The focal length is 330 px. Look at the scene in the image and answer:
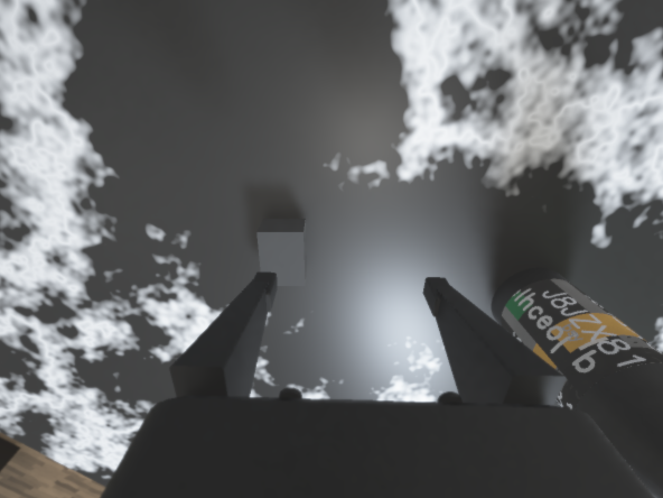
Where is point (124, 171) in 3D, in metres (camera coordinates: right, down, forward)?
(-0.119, -0.045, 0.189)

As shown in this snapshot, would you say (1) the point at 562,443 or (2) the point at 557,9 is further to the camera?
(2) the point at 557,9

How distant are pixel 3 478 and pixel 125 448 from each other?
248.3 cm

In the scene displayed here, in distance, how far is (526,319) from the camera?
0.195m

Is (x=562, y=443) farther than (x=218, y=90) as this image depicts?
No

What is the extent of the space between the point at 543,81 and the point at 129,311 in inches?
11.48

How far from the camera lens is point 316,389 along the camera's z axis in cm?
26.6

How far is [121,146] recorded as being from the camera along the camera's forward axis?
183 millimetres

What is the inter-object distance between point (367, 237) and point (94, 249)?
0.175m

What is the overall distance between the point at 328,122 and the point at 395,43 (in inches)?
1.97

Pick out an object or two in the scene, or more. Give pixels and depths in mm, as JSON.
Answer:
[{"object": "bottle", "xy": [606, 376], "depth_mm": 146}]

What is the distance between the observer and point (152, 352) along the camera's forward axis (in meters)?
0.247

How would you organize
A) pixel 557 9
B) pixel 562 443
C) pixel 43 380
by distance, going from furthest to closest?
pixel 43 380, pixel 557 9, pixel 562 443

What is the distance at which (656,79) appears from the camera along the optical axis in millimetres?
173

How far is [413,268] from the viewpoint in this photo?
0.720 feet

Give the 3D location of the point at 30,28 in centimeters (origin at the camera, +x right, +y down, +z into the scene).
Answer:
(-14.6, -10.7, 15.9)

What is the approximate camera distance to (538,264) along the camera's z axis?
0.721 feet

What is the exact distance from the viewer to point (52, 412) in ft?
0.894
